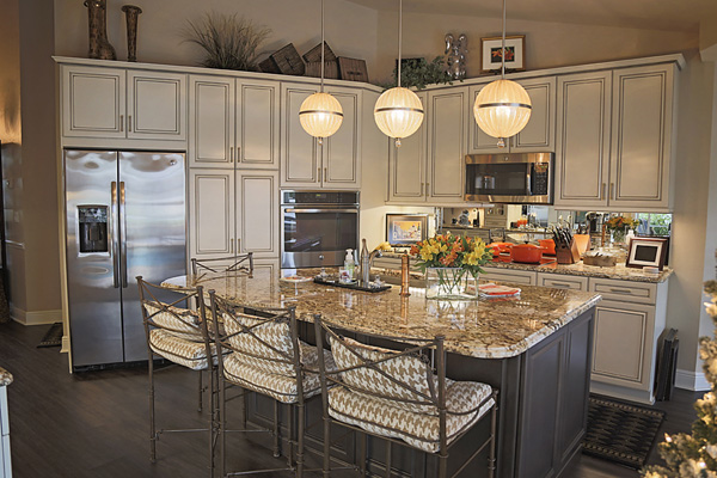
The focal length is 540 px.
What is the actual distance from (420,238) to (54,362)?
364cm

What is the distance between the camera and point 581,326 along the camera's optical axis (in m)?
2.89

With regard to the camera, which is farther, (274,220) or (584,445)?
(274,220)

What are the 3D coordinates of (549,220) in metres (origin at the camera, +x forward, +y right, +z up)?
(4.86, 1.72, 0.17)

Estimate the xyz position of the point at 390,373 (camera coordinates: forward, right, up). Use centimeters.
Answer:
(188, 11, -47)

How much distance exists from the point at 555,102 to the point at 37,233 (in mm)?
5603

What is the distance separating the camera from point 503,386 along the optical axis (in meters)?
2.23

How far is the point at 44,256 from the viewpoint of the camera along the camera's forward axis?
241 inches

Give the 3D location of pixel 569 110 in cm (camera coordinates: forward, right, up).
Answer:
(442, 173, 106)

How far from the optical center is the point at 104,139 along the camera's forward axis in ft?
14.5

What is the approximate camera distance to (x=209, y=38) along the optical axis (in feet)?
16.6

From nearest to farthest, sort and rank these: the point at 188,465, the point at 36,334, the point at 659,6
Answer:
the point at 188,465
the point at 659,6
the point at 36,334

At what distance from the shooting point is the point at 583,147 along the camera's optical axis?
4.37 metres

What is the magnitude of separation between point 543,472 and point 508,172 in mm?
2814

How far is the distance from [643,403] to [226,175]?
380 centimetres

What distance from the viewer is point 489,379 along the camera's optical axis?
2.26 m

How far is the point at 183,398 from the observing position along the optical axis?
3809 mm

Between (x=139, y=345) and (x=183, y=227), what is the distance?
106 centimetres

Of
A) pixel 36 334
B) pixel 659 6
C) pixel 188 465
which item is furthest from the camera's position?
pixel 36 334

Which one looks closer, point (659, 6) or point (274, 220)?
point (659, 6)

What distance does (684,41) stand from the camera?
164 inches

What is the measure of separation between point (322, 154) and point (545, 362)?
3227 mm
